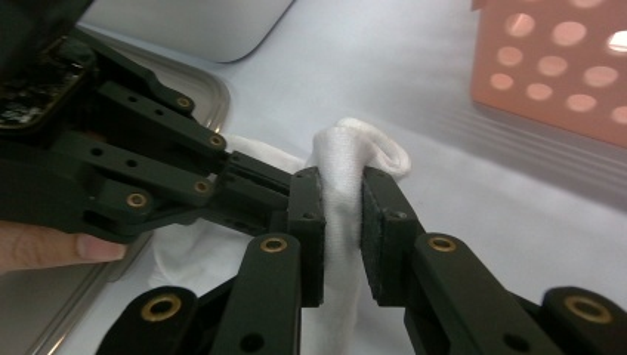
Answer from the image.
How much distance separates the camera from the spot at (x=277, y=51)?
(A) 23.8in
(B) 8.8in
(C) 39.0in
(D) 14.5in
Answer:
B
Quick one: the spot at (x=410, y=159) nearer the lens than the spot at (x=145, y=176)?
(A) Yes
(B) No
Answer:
B
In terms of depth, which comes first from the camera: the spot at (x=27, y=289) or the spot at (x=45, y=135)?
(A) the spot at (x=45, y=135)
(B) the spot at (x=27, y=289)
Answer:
A
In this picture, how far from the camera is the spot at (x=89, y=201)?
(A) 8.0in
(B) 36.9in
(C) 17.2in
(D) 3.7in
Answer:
D
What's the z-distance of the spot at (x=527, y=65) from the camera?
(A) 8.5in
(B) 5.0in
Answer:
B
